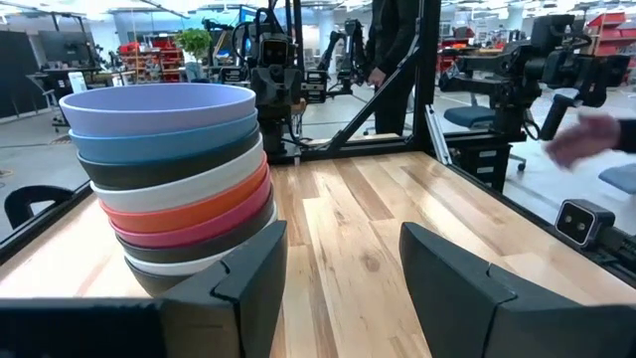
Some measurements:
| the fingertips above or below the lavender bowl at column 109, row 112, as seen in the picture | below |
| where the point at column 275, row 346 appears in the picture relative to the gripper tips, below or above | below |
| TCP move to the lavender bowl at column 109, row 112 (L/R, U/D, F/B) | 14 cm left; 3 cm up; 11 cm forward |
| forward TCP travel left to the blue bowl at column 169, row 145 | 12 cm |
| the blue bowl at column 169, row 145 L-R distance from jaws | 11 cm left |
